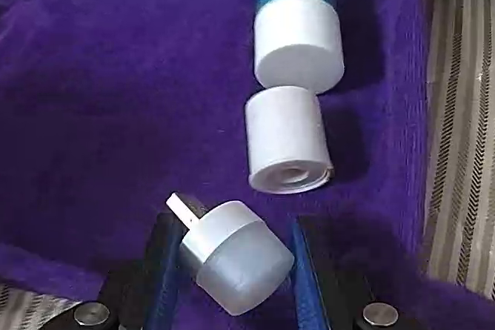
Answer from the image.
[INFO] direct distance the purple towel near x=97, y=96–the roll near x=286, y=130: 102 mm
[INFO] the roll near x=286, y=130 real width: 27 mm
[INFO] the purple towel near x=97, y=96 z-depth: 213 mm
[INFO] the roll near x=286, y=130 max extent: 40 mm
